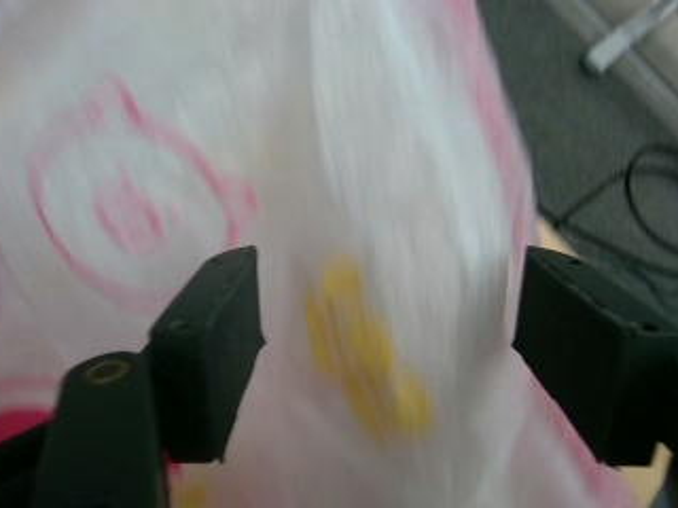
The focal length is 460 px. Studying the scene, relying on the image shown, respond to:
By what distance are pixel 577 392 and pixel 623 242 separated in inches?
52.81

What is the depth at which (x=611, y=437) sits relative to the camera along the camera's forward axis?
0.072 metres

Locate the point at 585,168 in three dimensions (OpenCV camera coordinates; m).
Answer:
(0.677, -0.236, 1.243)

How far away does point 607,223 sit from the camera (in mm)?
1212

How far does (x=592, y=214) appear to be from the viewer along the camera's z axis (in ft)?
3.967

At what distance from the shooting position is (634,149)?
130.1cm

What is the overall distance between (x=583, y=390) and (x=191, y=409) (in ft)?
0.213

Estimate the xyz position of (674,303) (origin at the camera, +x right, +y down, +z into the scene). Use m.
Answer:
(0.895, 0.133, 1.199)

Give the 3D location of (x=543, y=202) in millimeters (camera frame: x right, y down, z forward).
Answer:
(532, -135, 1184)

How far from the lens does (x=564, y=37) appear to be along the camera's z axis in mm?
1349

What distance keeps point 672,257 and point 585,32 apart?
717 millimetres

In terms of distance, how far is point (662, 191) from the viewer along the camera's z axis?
4.208ft

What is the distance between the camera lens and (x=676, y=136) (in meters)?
1.351

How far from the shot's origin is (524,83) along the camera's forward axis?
4.161 feet

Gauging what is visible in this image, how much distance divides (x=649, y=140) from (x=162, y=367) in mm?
1601

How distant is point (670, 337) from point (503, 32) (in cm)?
145.4

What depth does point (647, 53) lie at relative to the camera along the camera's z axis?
4.631 feet
